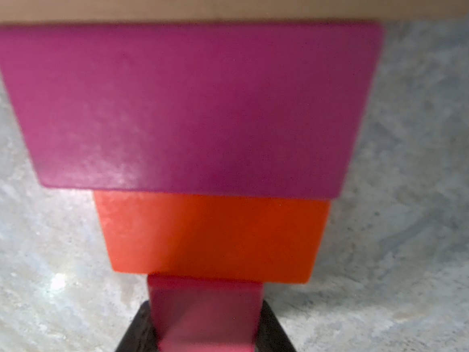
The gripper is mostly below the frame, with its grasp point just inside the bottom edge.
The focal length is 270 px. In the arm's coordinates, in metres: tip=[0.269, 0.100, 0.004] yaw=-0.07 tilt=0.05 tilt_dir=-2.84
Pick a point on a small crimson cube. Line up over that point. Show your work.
Small crimson cube: pixel (207, 327)
Going straight down, the gripper lands at: (201, 336)
Gap right in the picture ~ 0.002 m
Gap up in the picture ~ 0.015 m
Picture right, in the arm's axes = (cos(yaw), sin(yaw)) = (cos(-0.07), sin(-0.07)) = (0.998, -0.070)
Picture up, in the arm's axes = (-sin(yaw), cos(yaw)) = (0.070, 0.998)
Move = gap right * picture right + gap up * picture up = 0.002 * (0.998, -0.070) + 0.015 * (0.070, 0.998) = (0.003, 0.015) m
New position = tip + move = (0.269, 0.100) + (0.003, 0.015) = (0.272, 0.115) m
Distance to move = sqrt(0.003**2 + 0.015**2) = 0.015 m
Lined up to begin with (within 0.02 m)? 0.015 < 0.02, so yes
